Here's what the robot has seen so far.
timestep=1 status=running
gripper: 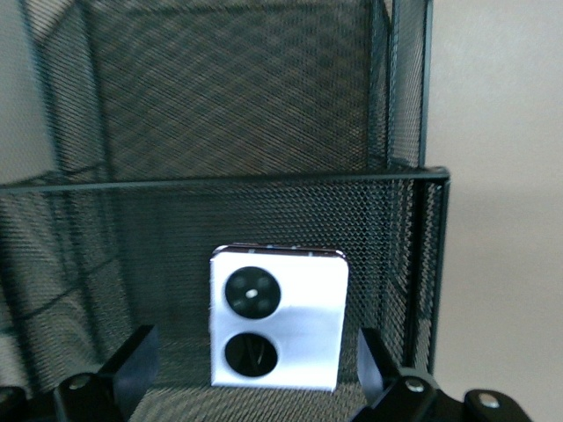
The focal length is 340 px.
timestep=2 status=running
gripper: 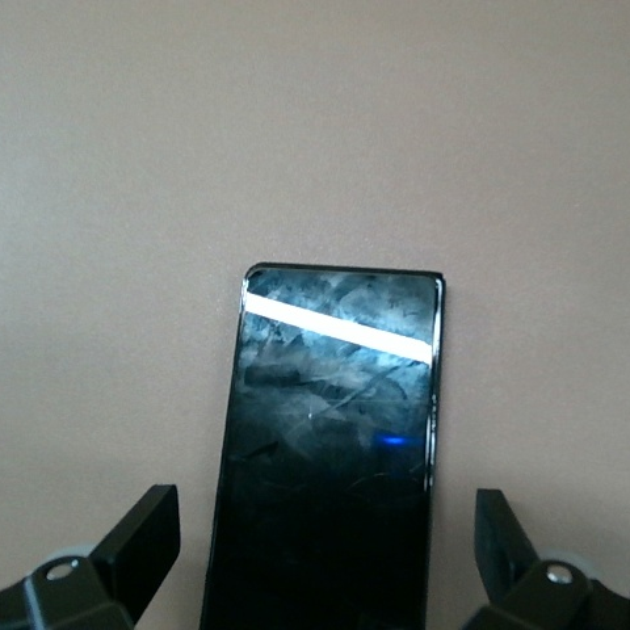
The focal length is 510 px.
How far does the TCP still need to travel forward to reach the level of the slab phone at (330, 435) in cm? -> 0.9
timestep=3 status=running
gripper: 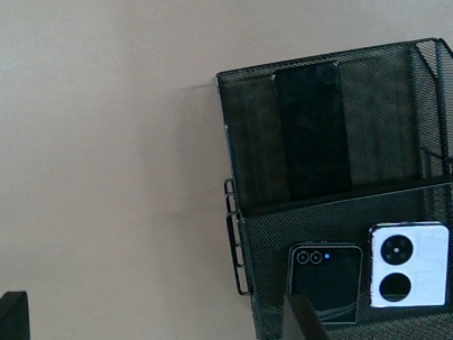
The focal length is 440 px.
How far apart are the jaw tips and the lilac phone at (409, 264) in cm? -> 35.5
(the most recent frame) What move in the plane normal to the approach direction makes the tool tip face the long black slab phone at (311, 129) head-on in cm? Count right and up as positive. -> (16.8, 3.8)
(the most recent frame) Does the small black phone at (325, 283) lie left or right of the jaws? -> right
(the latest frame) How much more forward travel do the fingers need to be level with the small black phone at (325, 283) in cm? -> 25.3
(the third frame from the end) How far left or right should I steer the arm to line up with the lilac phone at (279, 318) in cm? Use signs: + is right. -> 0.9
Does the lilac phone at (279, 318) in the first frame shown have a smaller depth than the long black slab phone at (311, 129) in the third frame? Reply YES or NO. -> YES
